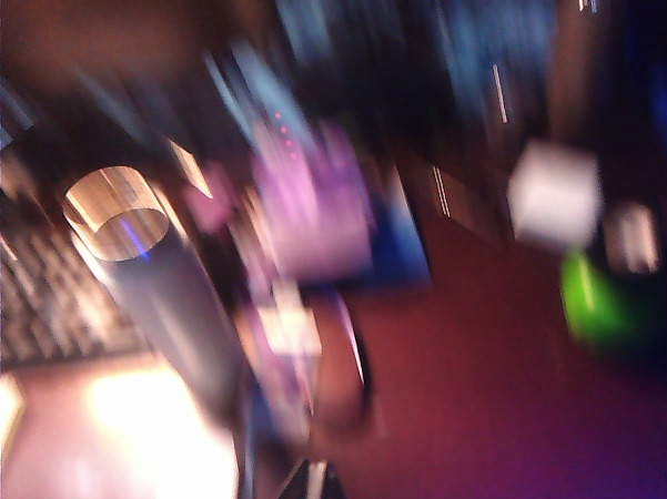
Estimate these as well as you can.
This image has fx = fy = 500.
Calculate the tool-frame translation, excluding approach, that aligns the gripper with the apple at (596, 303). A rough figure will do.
197 mm to the right / 148 mm down
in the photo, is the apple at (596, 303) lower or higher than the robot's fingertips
higher
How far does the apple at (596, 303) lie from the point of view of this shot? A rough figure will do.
416 mm
